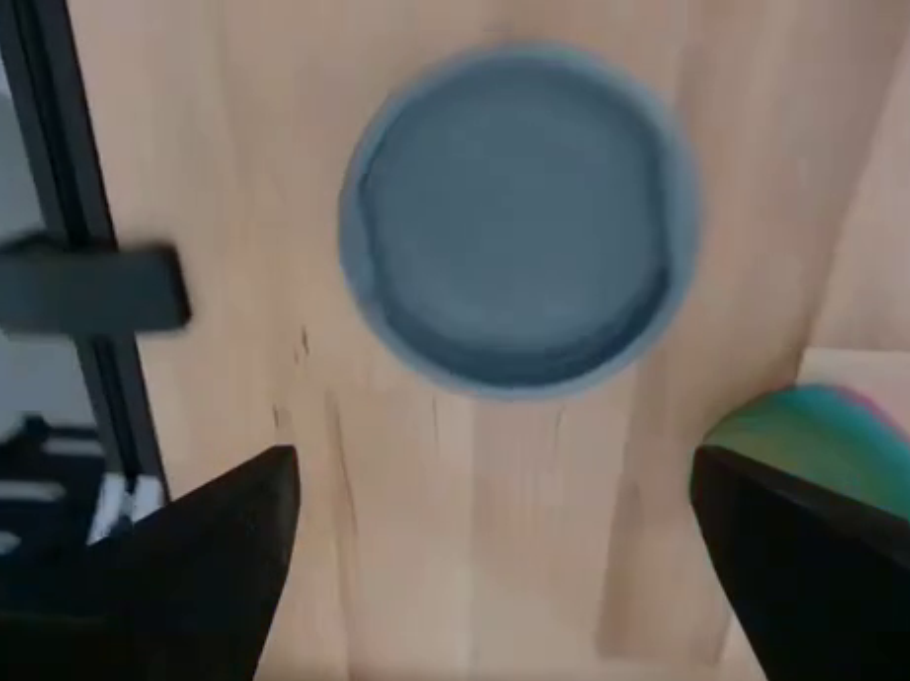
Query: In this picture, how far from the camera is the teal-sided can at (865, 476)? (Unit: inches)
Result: Roughly 5.5in.
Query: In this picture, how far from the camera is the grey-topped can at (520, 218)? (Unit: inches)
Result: Roughly 6.6in.
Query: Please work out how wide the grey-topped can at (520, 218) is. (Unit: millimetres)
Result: Roughly 94mm.
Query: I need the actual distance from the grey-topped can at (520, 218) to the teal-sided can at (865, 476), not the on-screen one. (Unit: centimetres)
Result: Roughly 10.1cm.
